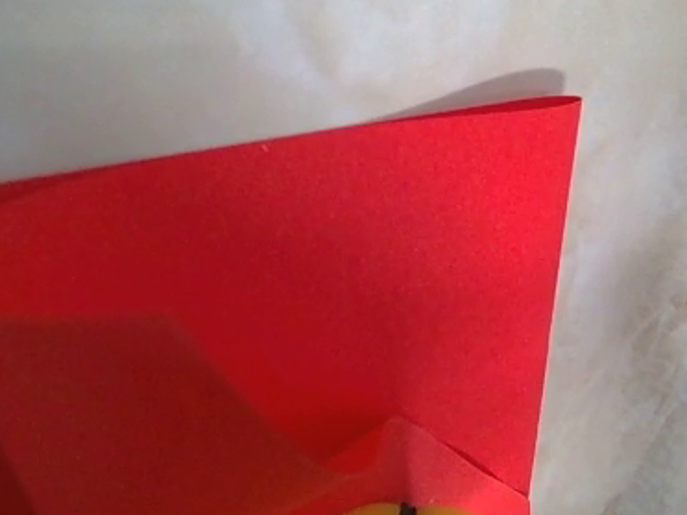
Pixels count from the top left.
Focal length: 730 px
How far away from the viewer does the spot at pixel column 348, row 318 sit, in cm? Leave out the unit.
8
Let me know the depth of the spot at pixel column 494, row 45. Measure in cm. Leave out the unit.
8
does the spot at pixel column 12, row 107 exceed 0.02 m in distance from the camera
yes
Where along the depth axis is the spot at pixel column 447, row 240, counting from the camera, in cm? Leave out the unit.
8
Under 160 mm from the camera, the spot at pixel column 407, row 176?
yes
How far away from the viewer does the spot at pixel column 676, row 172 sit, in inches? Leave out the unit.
5
